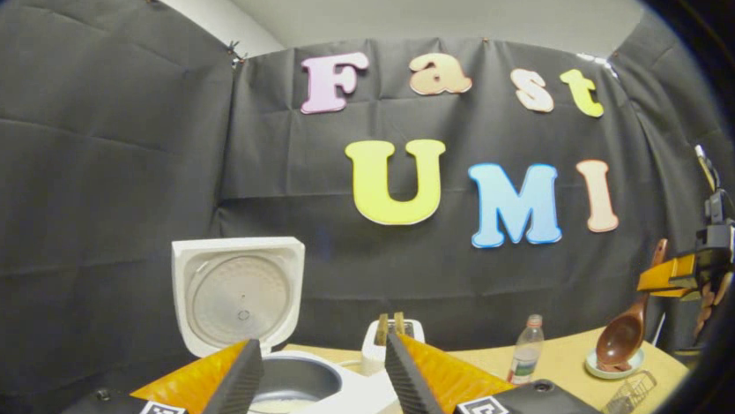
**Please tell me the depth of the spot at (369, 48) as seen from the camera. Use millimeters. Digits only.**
1156

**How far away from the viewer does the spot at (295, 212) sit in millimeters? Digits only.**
1013

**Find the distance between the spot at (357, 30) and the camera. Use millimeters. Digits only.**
2581

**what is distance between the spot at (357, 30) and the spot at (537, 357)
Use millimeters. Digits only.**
3378

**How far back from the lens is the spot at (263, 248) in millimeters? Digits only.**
467

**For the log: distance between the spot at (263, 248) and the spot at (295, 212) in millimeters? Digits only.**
555

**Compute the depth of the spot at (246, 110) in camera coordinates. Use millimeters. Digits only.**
1155

